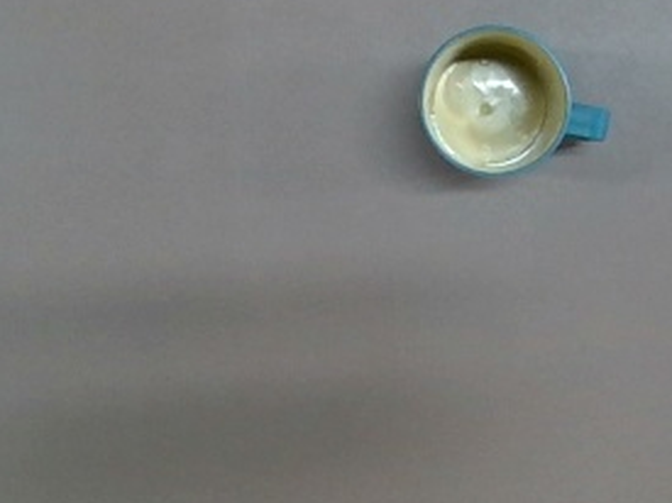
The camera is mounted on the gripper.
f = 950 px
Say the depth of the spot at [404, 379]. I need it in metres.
0.625 metres
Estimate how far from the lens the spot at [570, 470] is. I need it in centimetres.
61.8 centimetres
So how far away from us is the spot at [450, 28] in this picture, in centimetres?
59.3 centimetres
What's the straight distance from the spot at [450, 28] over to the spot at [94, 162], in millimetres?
245 millimetres
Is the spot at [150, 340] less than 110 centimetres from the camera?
Yep
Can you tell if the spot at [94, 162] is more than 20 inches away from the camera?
Yep
